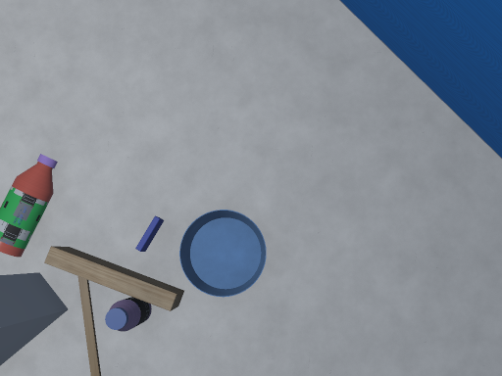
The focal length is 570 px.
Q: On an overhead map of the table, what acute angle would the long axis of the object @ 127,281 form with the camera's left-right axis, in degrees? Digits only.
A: 20
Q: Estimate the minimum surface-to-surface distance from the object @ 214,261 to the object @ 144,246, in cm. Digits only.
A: 5.2
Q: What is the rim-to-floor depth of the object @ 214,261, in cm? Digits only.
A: 6.7
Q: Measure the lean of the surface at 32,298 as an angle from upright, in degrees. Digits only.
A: 0
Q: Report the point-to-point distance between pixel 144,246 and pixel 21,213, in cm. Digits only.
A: 20.1
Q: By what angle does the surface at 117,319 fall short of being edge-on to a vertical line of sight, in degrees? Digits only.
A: 90
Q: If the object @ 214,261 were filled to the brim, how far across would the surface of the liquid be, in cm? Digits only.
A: 13.2
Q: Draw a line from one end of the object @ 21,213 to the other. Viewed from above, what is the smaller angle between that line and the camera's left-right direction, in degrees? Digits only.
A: 65
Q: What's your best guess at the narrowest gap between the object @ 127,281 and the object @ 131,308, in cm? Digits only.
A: 0.6
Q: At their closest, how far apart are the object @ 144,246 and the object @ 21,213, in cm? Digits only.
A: 16.6
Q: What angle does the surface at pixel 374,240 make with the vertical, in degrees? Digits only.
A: 90
